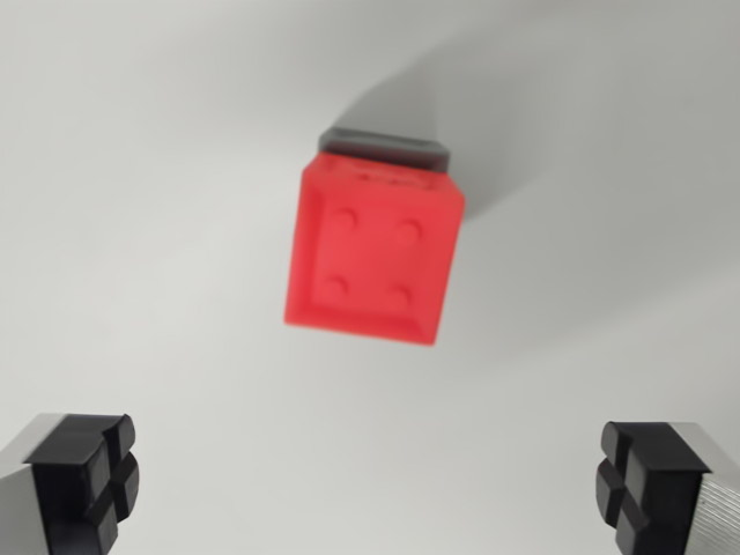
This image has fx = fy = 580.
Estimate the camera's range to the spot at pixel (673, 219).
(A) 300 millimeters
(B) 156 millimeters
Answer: (A)
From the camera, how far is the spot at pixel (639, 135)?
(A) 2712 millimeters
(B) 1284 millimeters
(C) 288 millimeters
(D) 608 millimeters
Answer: (C)
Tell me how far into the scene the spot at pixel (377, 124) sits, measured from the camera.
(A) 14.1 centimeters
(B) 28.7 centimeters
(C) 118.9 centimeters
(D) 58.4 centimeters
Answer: (B)
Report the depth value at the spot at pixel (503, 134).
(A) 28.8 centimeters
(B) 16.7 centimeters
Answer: (A)
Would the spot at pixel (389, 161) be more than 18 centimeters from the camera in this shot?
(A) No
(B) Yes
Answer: (B)
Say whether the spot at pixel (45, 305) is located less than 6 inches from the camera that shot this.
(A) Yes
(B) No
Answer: (B)
